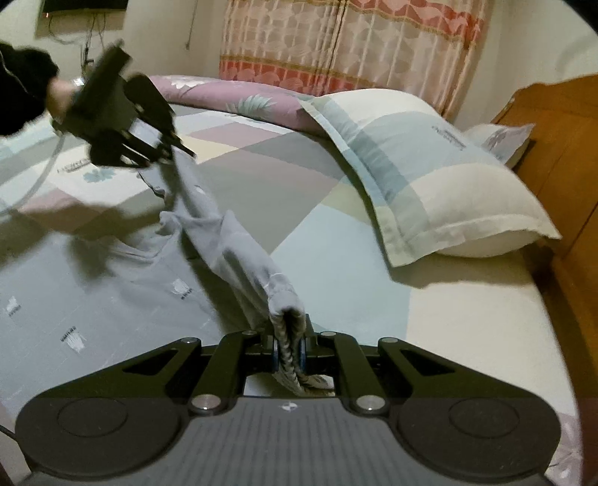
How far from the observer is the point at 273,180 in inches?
19.30

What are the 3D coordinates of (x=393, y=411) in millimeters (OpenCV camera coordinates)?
(22, 34, 51)

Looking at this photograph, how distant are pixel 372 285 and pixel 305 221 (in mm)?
140

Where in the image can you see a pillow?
[430, 180]

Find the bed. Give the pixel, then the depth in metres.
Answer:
(467, 318), 0.300 metres

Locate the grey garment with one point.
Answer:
(232,239)

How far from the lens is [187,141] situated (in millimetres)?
594

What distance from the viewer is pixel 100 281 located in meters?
0.233

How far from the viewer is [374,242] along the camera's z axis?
396 mm

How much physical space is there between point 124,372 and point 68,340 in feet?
0.631

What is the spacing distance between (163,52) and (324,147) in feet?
7.340

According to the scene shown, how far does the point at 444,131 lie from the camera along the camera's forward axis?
17.29 inches

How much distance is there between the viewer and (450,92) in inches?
66.43

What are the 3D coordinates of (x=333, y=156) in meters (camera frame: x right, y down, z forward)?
(0.108, -0.259, 0.677)

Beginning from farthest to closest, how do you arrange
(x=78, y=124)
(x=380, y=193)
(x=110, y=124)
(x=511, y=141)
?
(x=511, y=141)
(x=380, y=193)
(x=110, y=124)
(x=78, y=124)

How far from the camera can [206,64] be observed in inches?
90.97

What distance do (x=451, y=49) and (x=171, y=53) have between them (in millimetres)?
2421

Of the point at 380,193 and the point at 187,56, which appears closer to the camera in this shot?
the point at 380,193

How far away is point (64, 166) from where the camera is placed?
41.6cm

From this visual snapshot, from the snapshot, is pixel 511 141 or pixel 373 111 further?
pixel 511 141
